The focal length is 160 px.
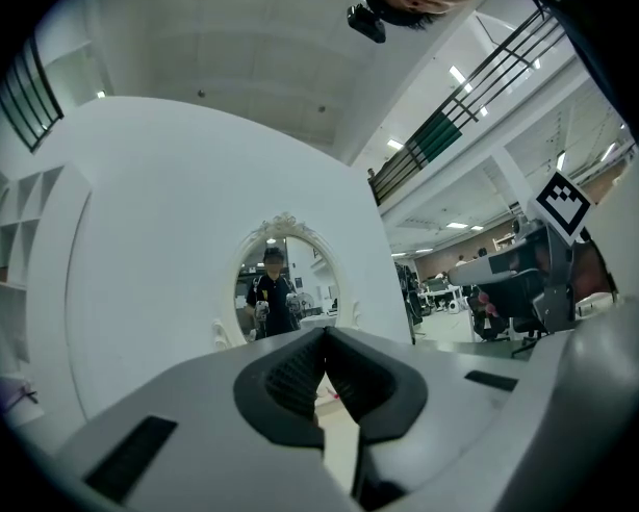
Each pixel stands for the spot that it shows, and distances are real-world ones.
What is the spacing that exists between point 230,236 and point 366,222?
0.812 m

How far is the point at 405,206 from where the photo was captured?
9.838 ft

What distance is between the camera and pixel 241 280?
2.077ft

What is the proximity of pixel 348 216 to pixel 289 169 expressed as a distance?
0.475 metres

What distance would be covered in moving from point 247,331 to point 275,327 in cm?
12.0

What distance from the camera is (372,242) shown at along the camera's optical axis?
3.165 ft

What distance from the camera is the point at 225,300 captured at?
0.560 meters

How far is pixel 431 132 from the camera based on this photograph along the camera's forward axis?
226.5cm

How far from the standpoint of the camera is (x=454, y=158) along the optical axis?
1.890 metres

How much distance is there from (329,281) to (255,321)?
0.397 m

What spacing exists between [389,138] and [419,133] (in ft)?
2.742

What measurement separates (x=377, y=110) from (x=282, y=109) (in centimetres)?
236.0

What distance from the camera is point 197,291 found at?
1.762 feet

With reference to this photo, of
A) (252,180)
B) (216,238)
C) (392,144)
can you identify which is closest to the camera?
(216,238)

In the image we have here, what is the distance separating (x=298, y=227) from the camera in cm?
73.3

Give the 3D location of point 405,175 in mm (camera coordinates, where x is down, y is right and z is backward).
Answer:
(-1795, 1907, -2991)

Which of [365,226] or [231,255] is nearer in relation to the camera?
[231,255]

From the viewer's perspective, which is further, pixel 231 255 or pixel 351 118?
pixel 351 118

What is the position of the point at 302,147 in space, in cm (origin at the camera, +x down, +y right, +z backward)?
(-80.4, -13.1, -101.8)

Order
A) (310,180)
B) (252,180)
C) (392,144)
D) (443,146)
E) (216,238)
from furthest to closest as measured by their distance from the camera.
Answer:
(392,144), (443,146), (310,180), (252,180), (216,238)

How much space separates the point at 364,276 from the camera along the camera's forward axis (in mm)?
857

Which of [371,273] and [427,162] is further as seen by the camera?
[427,162]

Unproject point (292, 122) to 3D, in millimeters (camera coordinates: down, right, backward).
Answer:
(-3635, -742, -3459)
